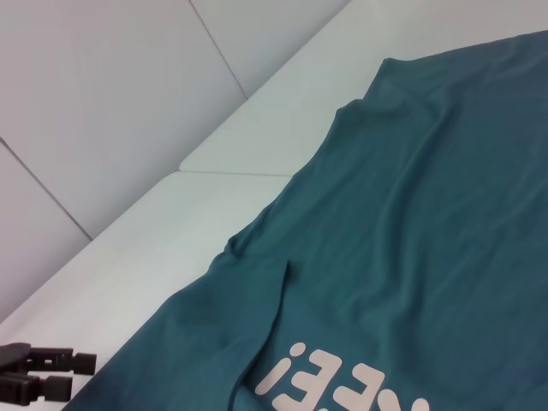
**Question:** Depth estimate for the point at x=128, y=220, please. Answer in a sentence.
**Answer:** The camera is separated from the point at x=128, y=220 by 796 millimeters.

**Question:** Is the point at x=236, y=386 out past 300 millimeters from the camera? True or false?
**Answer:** true

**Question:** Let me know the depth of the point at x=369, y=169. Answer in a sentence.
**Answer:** The distance from the camera to the point at x=369, y=169 is 547 millimeters.

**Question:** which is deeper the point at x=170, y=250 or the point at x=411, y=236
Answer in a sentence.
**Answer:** Comparing the point at x=170, y=250 with the point at x=411, y=236, the object at greater depth is the point at x=170, y=250.

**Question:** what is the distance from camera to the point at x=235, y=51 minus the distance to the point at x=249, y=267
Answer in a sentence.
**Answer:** Taking the point at x=249, y=267 as the reference, the point at x=235, y=51 is farther away by 472 millimeters.

